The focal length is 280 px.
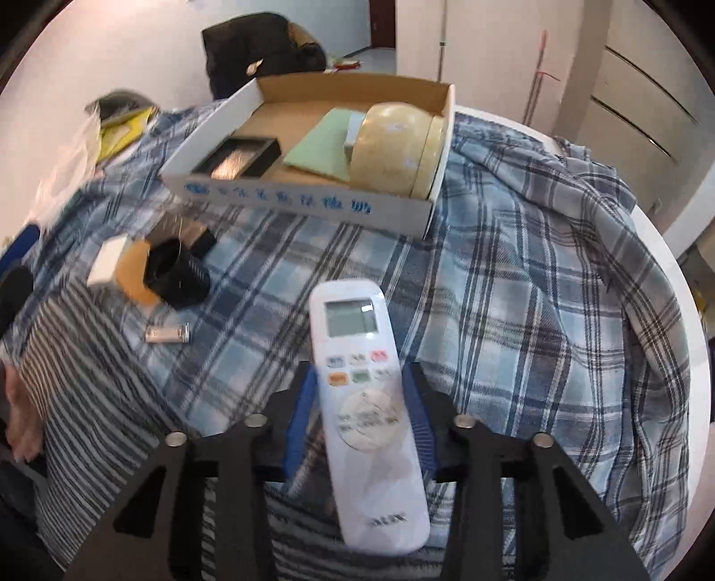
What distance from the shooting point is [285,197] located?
0.17 metres

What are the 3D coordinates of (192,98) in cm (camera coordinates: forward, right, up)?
(123.7, -111.1, 135.4)

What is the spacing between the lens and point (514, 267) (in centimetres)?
15.0

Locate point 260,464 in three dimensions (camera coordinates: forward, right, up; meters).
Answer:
(0.062, -0.026, -0.045)

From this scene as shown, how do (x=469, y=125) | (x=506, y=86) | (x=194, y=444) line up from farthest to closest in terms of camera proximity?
(x=506, y=86) → (x=469, y=125) → (x=194, y=444)

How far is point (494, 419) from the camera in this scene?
0.12 metres

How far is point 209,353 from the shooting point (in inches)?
5.85

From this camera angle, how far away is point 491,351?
0.459ft

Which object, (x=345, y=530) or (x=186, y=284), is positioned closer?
(x=345, y=530)

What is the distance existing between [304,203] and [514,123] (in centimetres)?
31.8

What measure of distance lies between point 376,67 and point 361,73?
306.8 cm

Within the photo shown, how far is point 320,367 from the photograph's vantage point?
122 millimetres

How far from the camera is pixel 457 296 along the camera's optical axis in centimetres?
15.2

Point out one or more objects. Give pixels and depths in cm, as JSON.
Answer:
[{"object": "cardboard box", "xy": [309, 204], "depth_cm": 17.6}, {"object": "white remote", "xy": [364, 402], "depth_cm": 11.3}]

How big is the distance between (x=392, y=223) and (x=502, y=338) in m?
0.10

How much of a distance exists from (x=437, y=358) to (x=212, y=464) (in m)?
0.11

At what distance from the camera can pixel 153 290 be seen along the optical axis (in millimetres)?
135

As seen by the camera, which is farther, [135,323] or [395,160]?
[135,323]
